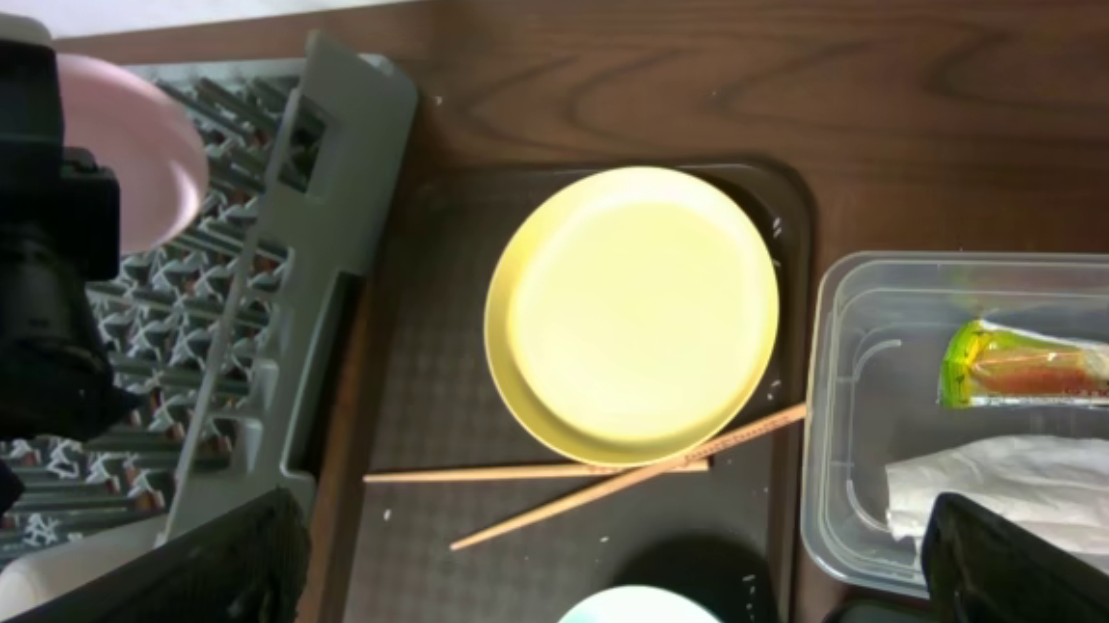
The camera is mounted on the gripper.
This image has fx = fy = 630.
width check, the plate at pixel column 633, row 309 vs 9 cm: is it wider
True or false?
True.

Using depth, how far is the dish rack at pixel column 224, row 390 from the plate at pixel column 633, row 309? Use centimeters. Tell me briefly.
Somewhere around 25.7 cm.

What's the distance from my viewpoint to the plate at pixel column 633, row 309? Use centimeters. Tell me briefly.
39.4 cm from the camera.

